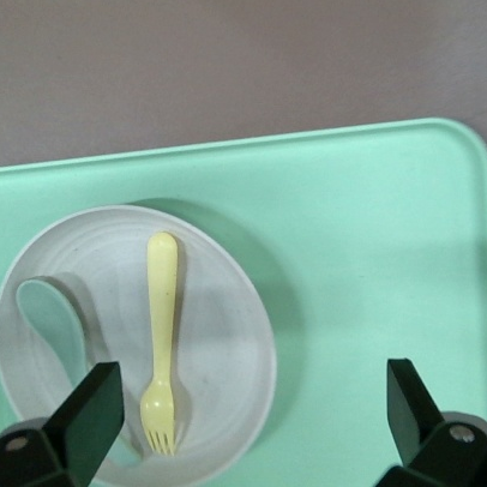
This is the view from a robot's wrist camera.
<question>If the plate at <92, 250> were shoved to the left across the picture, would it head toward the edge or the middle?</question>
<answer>the edge</answer>
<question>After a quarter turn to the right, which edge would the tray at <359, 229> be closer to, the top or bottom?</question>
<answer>bottom</answer>
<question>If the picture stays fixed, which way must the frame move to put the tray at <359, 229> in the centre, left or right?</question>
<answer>right</answer>
